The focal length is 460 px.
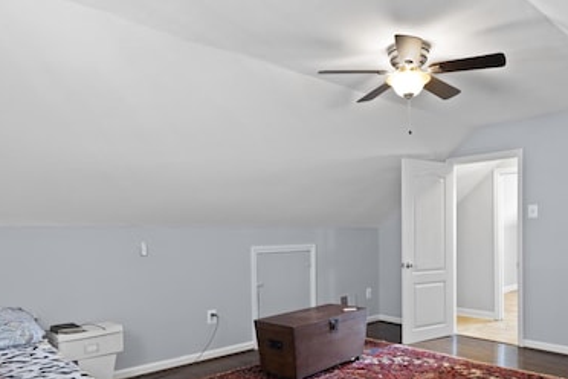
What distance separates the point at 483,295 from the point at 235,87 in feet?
15.6

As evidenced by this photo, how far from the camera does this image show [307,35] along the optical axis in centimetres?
279

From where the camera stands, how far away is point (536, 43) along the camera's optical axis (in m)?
2.84

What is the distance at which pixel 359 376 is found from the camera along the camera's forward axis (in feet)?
12.0

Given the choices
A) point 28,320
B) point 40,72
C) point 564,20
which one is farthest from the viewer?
point 28,320

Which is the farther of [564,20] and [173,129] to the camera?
[173,129]

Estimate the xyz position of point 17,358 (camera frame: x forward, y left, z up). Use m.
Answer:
(2.80, 1.57, -1.01)

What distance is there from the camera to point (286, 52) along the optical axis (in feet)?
10.0

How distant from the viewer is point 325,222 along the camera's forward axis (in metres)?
5.48

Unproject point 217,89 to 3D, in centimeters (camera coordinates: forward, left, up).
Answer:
(328, 44, 68)

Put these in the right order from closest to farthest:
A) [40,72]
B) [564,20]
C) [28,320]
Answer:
1. [564,20]
2. [40,72]
3. [28,320]

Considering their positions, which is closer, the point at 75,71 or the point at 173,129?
the point at 75,71

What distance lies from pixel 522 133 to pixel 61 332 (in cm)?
456

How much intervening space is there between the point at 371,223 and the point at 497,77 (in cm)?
290

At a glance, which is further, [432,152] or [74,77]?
[432,152]

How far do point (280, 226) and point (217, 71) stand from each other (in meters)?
2.39

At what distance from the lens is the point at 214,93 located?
3305 mm

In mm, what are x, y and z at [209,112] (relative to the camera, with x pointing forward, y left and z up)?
(3426, 518, 543)

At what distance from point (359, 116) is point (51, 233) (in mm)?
2726

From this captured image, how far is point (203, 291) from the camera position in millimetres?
4521

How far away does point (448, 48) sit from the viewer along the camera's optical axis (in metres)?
2.92

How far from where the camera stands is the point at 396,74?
281cm

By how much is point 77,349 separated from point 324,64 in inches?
106
